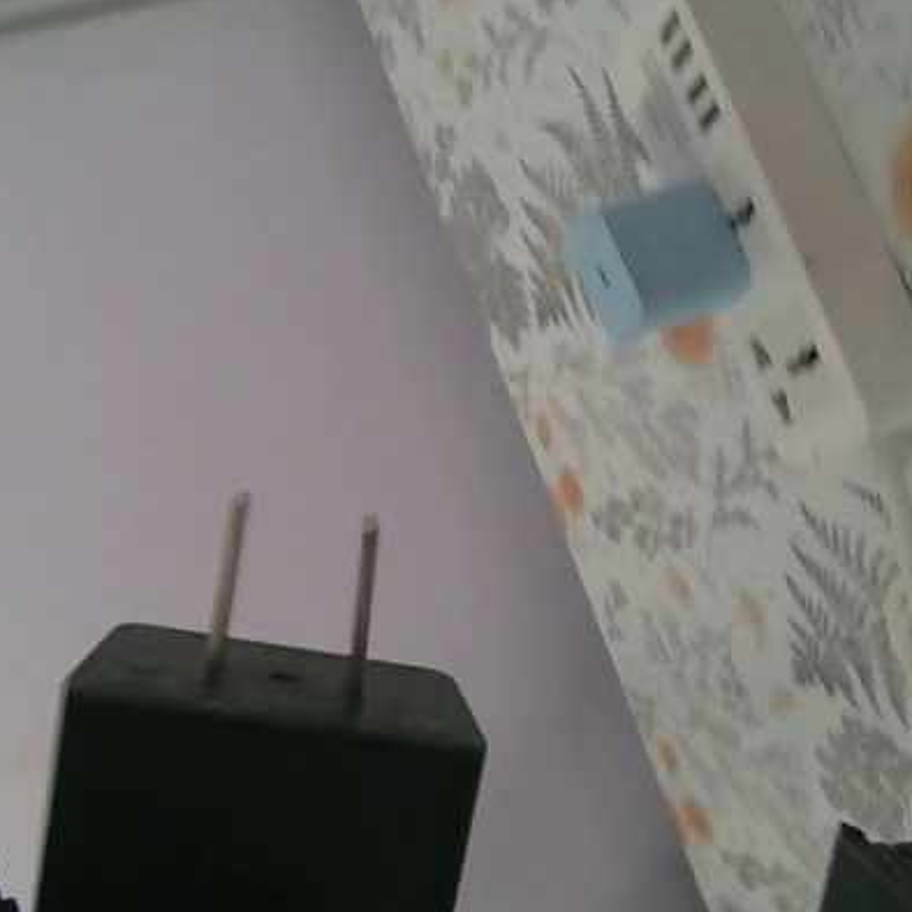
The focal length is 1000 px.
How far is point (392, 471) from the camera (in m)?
0.644
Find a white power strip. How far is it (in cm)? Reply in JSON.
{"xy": [802, 248], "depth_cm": 29.4}
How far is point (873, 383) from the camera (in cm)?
29.3
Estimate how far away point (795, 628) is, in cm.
41.8
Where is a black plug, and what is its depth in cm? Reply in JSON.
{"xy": [246, 827], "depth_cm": 8.3}
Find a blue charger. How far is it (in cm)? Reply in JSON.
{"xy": [658, 260], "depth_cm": 30.9}
